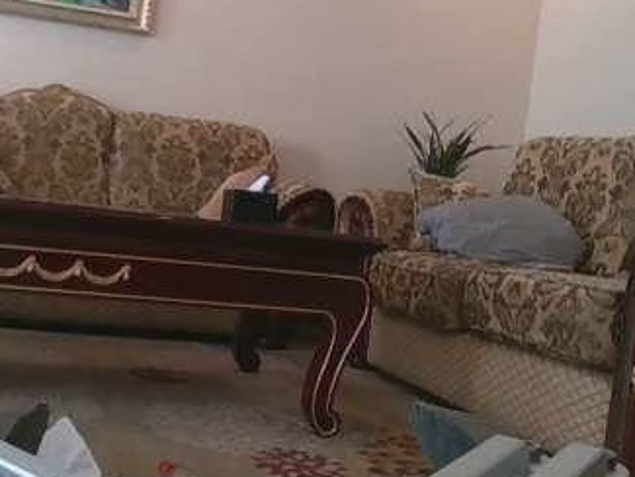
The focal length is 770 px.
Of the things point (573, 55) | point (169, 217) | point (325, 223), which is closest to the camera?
point (169, 217)

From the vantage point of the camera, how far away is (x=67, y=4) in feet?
11.81

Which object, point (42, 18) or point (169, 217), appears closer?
point (169, 217)

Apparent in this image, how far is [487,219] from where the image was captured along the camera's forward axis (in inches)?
101.57

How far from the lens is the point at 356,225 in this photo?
292.1cm

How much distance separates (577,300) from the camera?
1.85 m

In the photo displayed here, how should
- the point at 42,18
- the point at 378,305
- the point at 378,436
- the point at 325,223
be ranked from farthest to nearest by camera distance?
the point at 42,18 > the point at 325,223 > the point at 378,305 > the point at 378,436

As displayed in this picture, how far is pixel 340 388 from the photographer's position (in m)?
2.54

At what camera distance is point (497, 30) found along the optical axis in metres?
4.47

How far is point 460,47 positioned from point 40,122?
7.671ft

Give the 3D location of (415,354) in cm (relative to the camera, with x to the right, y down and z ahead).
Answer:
(30.6, 37.6, 255.7)

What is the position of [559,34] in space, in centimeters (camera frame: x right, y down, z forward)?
(128.9, -110.7, 439.8)

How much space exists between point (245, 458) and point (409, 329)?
1033 mm

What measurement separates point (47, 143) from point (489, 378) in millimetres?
2172

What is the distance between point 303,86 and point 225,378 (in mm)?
2061

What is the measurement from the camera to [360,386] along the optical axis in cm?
259.2

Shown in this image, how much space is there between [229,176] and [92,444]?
82.63 inches

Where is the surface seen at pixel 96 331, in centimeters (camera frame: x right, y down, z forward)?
(-85.2, 36.0, 287.6)

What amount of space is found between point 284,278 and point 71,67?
7.476 ft

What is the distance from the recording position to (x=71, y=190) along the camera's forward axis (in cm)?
324.7

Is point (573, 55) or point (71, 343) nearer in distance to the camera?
point (71, 343)

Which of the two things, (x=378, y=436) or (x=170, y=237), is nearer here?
(x=170, y=237)

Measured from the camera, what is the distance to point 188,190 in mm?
3505
